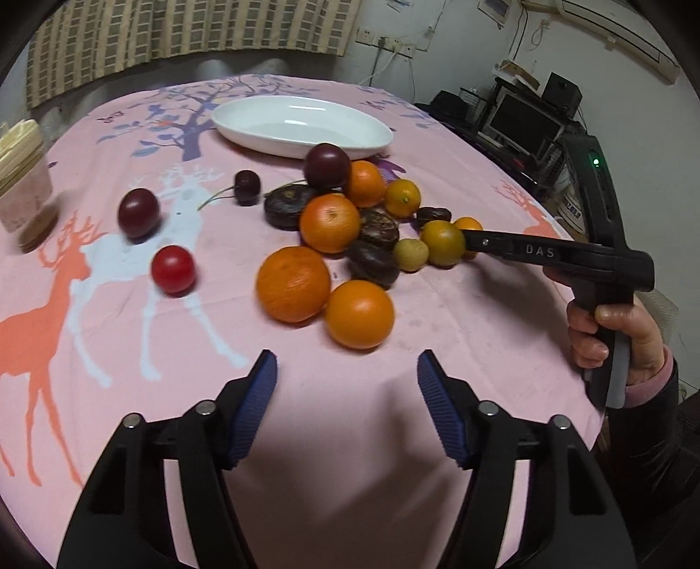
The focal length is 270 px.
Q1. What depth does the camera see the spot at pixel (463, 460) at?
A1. 0.060 meters.

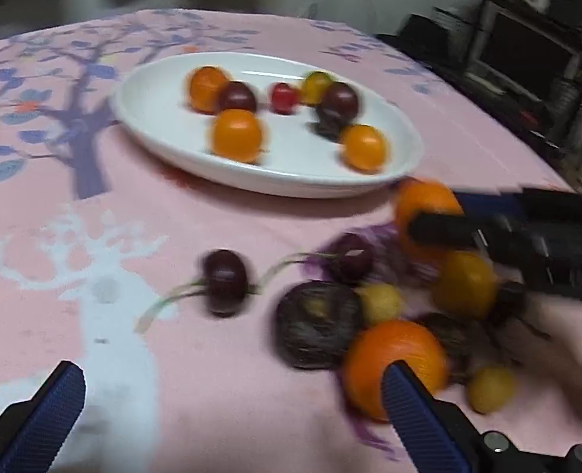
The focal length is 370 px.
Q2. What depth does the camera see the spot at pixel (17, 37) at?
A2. 0.421 meters.

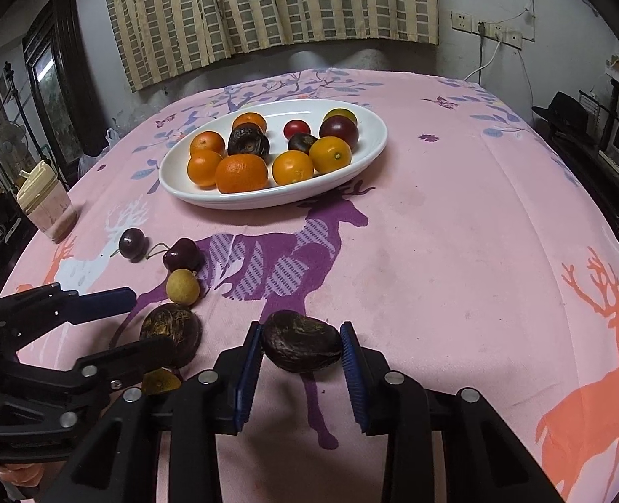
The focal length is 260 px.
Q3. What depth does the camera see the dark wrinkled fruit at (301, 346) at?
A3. 0.099 meters.

